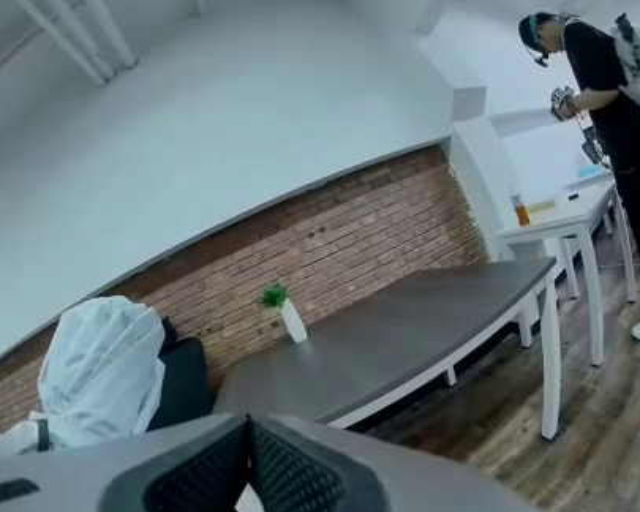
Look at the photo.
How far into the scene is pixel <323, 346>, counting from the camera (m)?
The depth is 0.857 m.
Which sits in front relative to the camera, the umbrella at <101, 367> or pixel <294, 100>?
Pretty sure it's the umbrella at <101, 367>.
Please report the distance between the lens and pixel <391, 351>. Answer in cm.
Close to 62.4 cm.
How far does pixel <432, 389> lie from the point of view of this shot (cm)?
It's roughly 142.9 cm from the lens.
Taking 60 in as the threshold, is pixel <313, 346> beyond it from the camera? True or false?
false
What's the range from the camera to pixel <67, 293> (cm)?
The camera is 82.2 cm from pixel <67, 293>.
